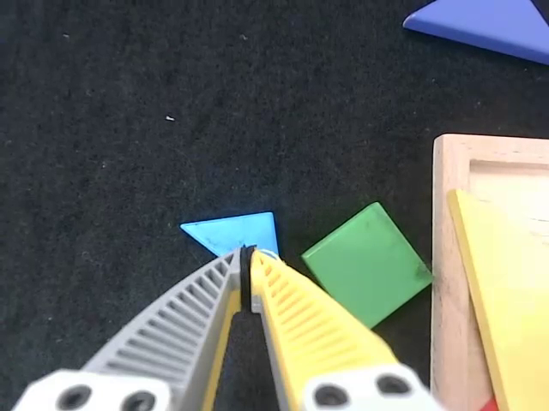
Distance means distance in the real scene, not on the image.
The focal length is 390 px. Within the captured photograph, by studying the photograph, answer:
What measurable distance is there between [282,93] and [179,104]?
0.041 metres

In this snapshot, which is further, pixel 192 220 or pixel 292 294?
pixel 192 220

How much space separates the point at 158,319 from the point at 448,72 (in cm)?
14.4

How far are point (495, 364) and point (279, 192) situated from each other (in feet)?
0.324

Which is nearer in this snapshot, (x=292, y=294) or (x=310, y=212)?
(x=292, y=294)

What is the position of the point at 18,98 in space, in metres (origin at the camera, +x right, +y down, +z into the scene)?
(-0.097, -0.040, 0.153)

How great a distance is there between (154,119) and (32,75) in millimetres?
52

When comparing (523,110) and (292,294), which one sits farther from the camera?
(523,110)

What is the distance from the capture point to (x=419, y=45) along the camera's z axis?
161mm

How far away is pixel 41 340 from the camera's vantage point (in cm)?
14.1

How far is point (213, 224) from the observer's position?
5.62 inches

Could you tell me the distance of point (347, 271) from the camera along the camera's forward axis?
0.140 metres

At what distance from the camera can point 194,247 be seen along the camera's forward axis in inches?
5.77

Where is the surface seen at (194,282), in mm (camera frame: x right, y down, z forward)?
(-20, 23, 108)

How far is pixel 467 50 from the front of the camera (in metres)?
0.161

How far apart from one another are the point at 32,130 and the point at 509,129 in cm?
18.8

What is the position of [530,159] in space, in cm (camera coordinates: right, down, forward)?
(10.2, -1.6, 15.0)

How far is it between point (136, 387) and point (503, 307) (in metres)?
0.130

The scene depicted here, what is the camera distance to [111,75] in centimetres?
15.5

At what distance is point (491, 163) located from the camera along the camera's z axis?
0.150m

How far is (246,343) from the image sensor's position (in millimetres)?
143
